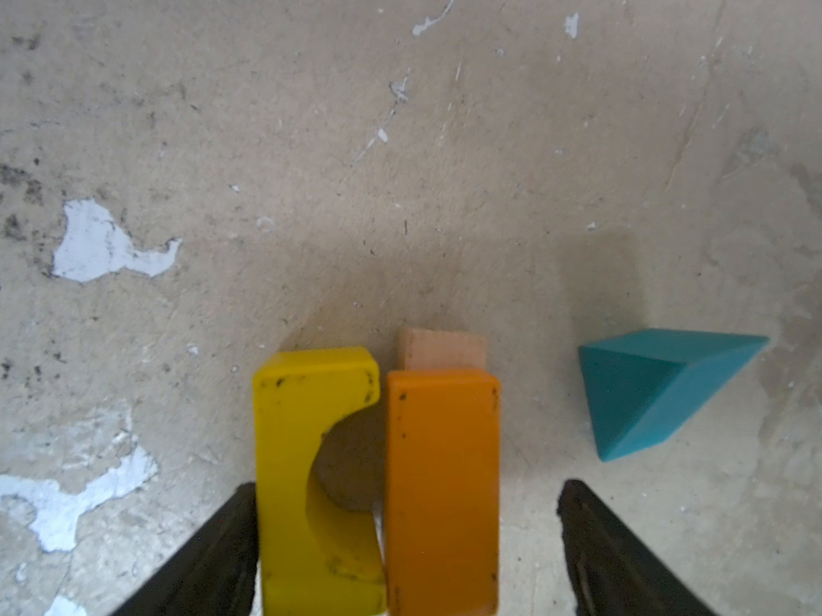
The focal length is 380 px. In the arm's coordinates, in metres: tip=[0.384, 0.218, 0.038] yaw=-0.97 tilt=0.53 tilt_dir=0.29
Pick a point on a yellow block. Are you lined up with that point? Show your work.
Yellow block: at (320, 555)
Going straight down, the gripper lands at: (405, 506)
Offset right in the image ≈ -0.020 m
Offset up in the image ≈ -0.007 m
Image right, in the arm's axes = (cos(yaw), sin(yaw)) = (cos(-0.97), sin(-0.97)) = (0.565, -0.825)
Image up, in the arm's axes = (-sin(yaw), cos(yaw)) = (0.825, 0.565)
Move = offset right · image right + offset up · image up = -0.020 · (0.565, -0.825) + (-0.007) · (0.825, 0.565) = (-0.017, 0.013) m
Target = tip + move = (0.384, 0.218) + (-0.017, 0.013) = (0.367, 0.231) m
Length of the move = √((-0.017)² + 0.013²) = 0.021 m
Lined up (within 0.02 m)? 0.021 ≥ 0.02, so no
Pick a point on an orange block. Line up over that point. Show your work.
Orange block: at (442, 464)
Going straight down, the gripper lands at: (405, 506)
Offset right in the image ≈ 0.008 m
Offset up in the image ≈ 0.012 m
Image right, in the arm's axes = (cos(yaw), sin(yaw)) = (cos(-0.97), sin(-0.97)) = (0.565, -0.825)
Image up, in the arm's axes = (-sin(yaw), cos(yaw)) = (0.825, 0.565)
Move = offset right · image right + offset up · image up = 0.008 · (0.565, -0.825) + 0.012 · (0.825, 0.565) = (0.014, 0.000) m
Target = tip + move = (0.384, 0.218) + (0.014, 0.000) = (0.398, 0.218) m
Length of the move = √(0.014² + 0.000²) = 0.014 m
Already lined up (within 0.02 m)? 0.014 < 0.02, so yes
